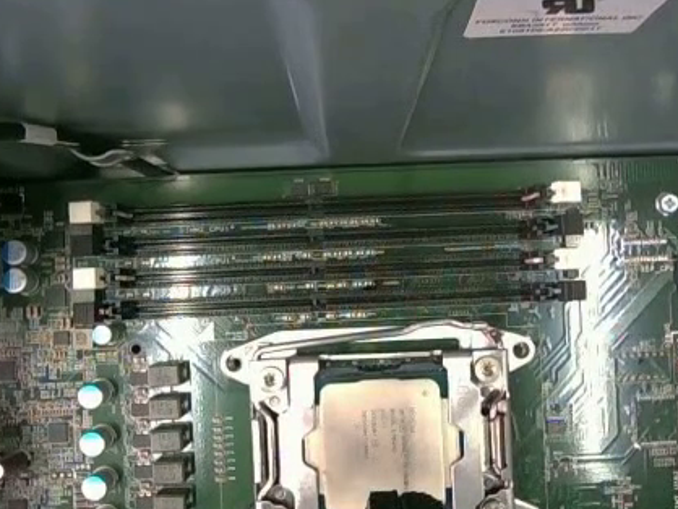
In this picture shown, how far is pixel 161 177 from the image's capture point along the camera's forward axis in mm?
213

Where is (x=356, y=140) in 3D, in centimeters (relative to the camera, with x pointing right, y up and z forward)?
(0.5, 3.2, 18.4)

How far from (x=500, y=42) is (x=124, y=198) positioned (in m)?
0.141

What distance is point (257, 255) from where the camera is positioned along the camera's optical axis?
0.694 feet

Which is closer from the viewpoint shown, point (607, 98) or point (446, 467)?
point (607, 98)

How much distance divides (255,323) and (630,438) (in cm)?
13.0

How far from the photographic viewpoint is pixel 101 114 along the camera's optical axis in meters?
0.163

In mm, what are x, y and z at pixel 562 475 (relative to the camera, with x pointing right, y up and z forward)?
(74, -73, 208)

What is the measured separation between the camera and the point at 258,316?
212mm

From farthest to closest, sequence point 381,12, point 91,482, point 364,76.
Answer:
point 91,482 → point 364,76 → point 381,12

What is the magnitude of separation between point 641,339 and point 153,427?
0.537 ft

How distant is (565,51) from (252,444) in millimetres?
152

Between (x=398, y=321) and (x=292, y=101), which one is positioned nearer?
(x=292, y=101)

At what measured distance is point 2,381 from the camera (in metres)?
0.212

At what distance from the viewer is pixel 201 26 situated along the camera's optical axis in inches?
4.38

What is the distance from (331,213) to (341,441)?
2.89 inches

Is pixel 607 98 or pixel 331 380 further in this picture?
pixel 331 380

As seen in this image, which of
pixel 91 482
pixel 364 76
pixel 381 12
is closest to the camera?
pixel 381 12

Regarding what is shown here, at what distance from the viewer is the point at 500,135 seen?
0.609 feet

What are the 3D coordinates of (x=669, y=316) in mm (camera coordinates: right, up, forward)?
(110, -21, 210)

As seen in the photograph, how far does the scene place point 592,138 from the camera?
0.636 ft

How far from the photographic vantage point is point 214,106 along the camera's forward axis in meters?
0.158

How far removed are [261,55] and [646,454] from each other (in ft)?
0.584
